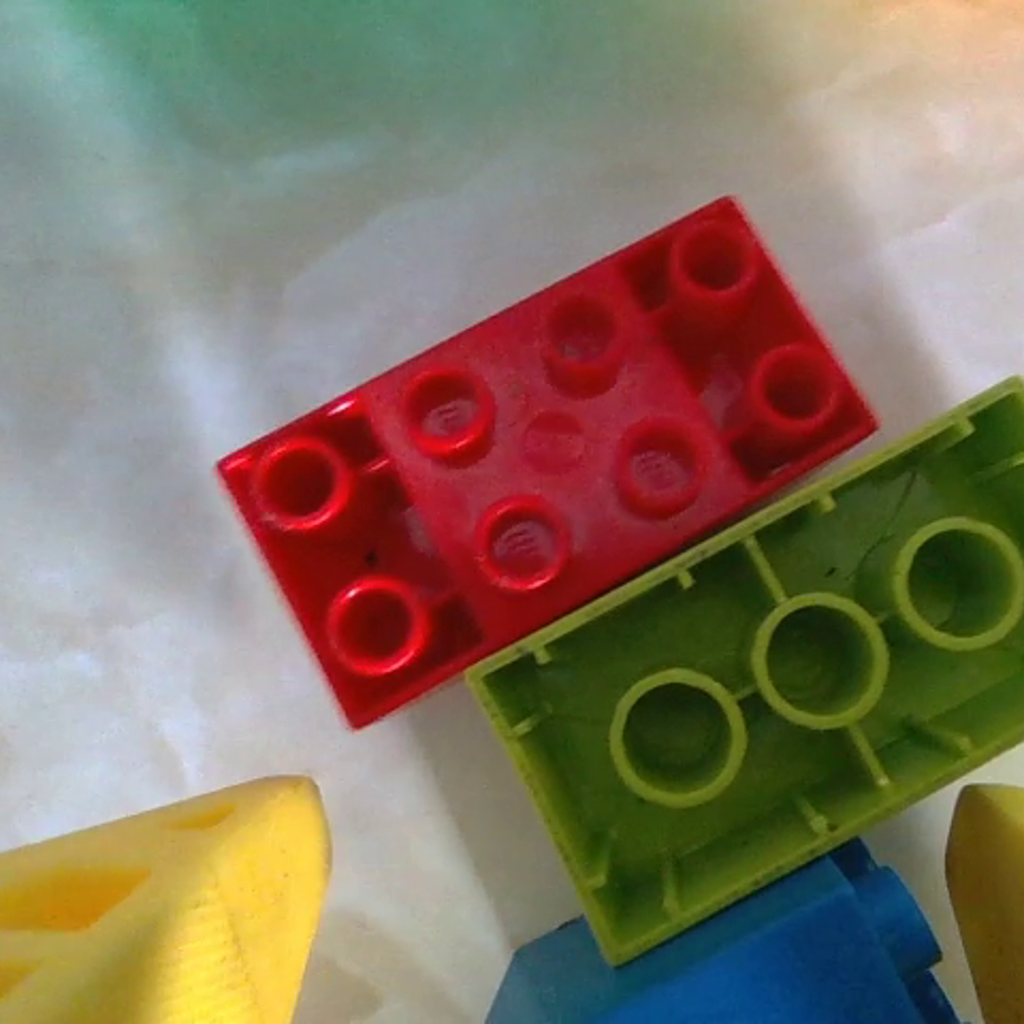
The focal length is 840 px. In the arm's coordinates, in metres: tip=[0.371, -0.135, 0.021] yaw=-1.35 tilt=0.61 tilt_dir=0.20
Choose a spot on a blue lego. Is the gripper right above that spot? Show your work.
Blue lego: at (713, 971)
Going straight down, the gripper lands at: (637, 825)
Gap right in the picture ≈ 0.006 m
Gap up in the picture ≈ -0.009 m
Picture right, in the arm's axes = (cos(yaw), sin(yaw)) = (cos(-1.35), sin(-1.35)) = (0.219, -0.976)
Picture up, in the arm's axes = (-sin(yaw), cos(yaw)) = (0.976, 0.219)
Move = gap right × picture right + gap up × picture up = 0.006 × (0.219, -0.976) + (-0.009) × (0.976, 0.219) = (-0.007, -0.008) m
Goal = tip + move = (0.371, -0.135) + (-0.007, -0.008) = (0.364, -0.143) m
Distance to move = √((-0.007)² + (-0.008)²) = 0.011 m
Lined up (within 0.02 m)? 0.011 < 0.02, so yes
